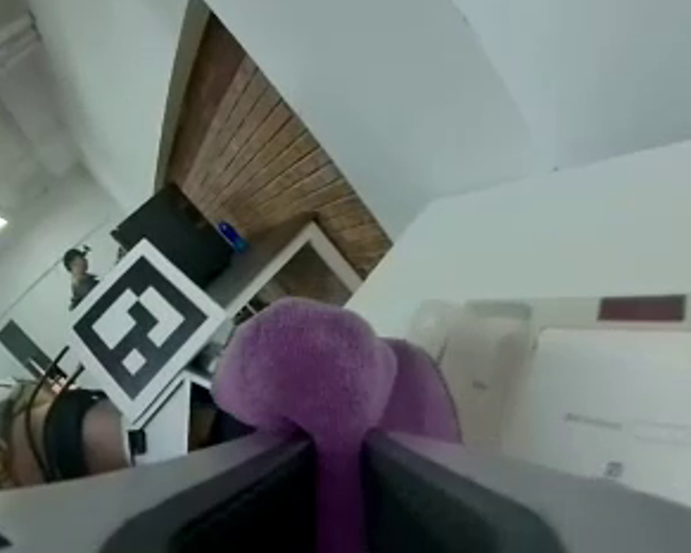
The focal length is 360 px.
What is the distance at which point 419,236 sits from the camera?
0.525 meters

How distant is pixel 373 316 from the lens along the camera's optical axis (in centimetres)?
43.6

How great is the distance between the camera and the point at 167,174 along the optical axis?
7.651 feet

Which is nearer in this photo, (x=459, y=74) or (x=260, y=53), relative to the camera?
(x=459, y=74)

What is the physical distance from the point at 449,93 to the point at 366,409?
44.1 cm

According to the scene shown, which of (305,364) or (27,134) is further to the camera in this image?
(27,134)

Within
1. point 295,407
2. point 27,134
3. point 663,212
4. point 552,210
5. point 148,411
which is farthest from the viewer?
point 27,134

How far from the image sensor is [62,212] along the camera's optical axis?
4.556m

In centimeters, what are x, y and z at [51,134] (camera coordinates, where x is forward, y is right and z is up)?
(337.7, -353.2, 166.9)

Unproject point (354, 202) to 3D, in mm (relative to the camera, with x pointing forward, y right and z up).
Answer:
(1162, 32, 242)

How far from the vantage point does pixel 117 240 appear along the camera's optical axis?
4.805ft

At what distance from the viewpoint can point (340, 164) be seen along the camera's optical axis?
0.705 meters

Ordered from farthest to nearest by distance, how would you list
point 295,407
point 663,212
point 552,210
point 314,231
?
point 314,231
point 552,210
point 663,212
point 295,407

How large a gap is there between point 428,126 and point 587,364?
0.430 meters

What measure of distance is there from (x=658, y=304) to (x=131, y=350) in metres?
0.234

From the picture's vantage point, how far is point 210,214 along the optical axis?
2376 mm

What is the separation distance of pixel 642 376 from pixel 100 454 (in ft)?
0.849

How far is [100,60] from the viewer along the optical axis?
1.268m

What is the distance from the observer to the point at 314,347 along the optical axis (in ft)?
0.362

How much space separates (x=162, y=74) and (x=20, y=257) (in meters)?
5.349

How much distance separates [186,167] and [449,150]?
1902 millimetres

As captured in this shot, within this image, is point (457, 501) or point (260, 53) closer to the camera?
point (457, 501)

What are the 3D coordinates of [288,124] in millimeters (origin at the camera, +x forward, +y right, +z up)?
(1052, -177, 473)
